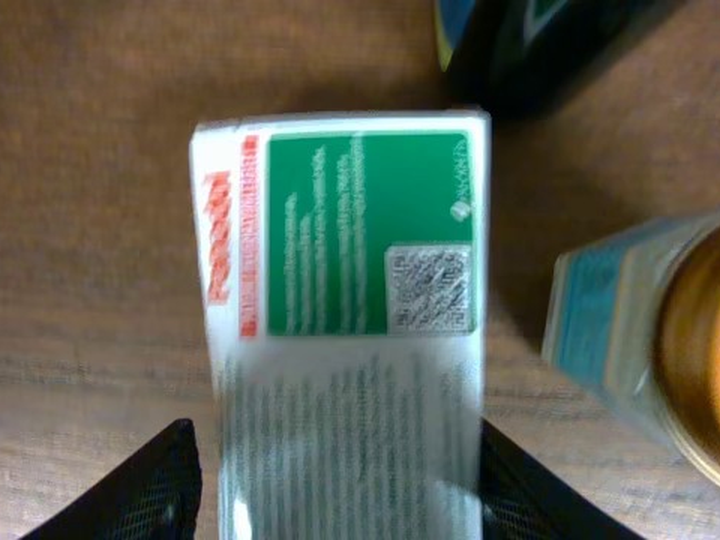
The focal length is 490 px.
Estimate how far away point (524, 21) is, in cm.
6.9
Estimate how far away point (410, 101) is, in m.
0.110
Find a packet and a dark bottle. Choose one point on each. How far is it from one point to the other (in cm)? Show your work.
Packet: at (342, 195), depth ≈ 7.5 cm
Dark bottle: at (522, 47), depth ≈ 7.4 cm
Difference in the image plane ≈ 3.6 cm
Depth difference = 7.5 - 7.4 = 0.1 cm
Distance = √(difference in the image plane² + depth difference²) = √(3.6² + 0.1²) = 3.6 cm
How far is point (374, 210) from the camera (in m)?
0.075
